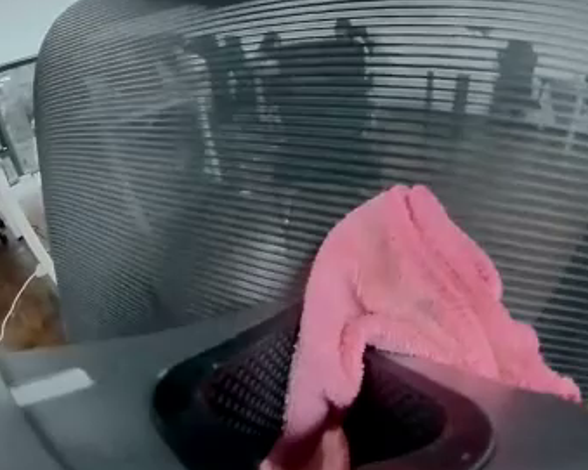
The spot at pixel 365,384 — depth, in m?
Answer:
About 0.090 metres.
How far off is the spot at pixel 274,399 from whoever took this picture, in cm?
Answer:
It's roughly 9.4 centimetres from the lens.
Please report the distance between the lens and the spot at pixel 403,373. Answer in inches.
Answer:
2.8 inches or so.
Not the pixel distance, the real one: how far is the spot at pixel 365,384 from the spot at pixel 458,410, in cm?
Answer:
The distance is about 4.1 centimetres.
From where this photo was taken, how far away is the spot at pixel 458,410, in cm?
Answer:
Close to 5.3 centimetres.
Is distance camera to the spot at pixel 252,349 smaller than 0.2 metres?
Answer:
Yes.
